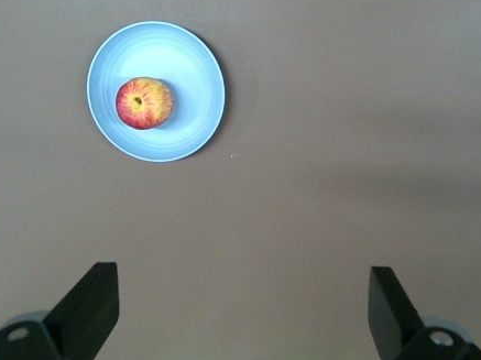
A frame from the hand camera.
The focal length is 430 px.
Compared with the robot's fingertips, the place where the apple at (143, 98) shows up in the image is higher.
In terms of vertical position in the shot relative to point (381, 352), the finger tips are further up.
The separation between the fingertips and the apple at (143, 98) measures 44.2 centimeters.
